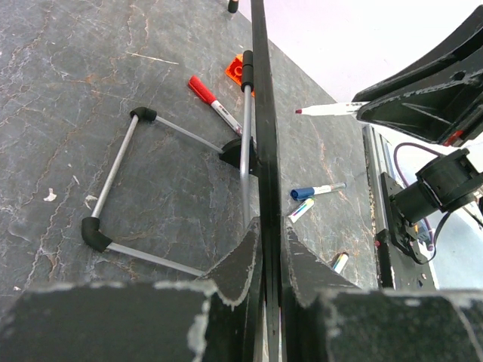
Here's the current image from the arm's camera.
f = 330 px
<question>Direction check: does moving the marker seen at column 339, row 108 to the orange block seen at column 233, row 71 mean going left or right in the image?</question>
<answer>left</answer>
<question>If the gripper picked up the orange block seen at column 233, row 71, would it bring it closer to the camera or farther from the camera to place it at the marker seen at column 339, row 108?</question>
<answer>closer</answer>
